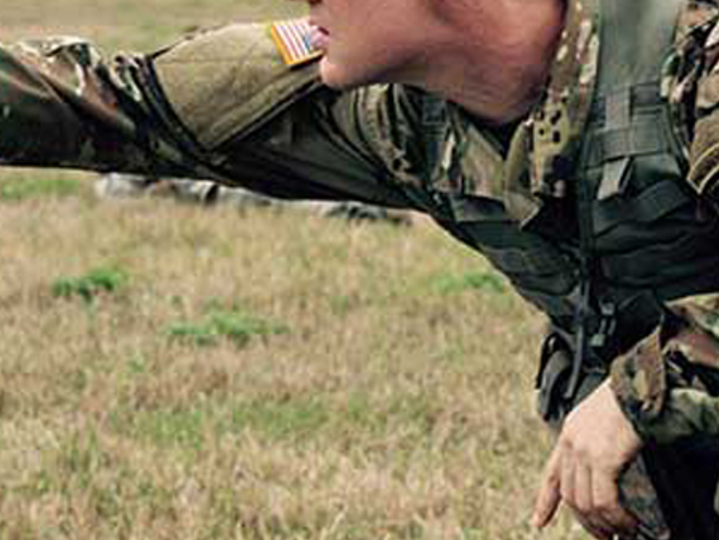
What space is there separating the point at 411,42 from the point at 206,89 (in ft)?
2.19

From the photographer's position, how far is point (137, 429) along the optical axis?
7.61 meters

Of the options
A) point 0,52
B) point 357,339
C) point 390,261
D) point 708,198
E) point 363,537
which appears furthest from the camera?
point 390,261

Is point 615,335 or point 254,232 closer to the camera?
point 615,335

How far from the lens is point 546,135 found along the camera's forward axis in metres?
3.93

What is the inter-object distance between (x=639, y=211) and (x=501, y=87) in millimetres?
351

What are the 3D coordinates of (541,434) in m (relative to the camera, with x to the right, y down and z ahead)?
(0.58, 0.52, 7.62)

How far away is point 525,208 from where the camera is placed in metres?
4.03

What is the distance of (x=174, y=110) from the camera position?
448cm

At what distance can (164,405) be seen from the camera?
7982 millimetres

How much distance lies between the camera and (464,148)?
4213mm

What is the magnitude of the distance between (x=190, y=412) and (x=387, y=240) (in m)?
3.79

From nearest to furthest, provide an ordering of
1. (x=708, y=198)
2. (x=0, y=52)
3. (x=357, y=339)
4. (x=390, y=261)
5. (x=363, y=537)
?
(x=708, y=198) < (x=0, y=52) < (x=363, y=537) < (x=357, y=339) < (x=390, y=261)

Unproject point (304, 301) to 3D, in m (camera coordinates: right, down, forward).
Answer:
(-0.23, 0.13, 9.87)

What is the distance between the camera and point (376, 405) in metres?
7.98

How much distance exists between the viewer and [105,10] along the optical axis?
31.3 metres

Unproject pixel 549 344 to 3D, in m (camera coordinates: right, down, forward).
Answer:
(0.35, 0.14, 4.38)

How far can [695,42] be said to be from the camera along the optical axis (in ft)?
12.4

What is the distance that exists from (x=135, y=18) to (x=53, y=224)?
1817cm

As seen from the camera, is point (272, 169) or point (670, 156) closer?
point (670, 156)

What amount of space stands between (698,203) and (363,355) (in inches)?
199

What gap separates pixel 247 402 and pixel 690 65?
14.3ft

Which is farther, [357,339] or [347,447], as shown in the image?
[357,339]
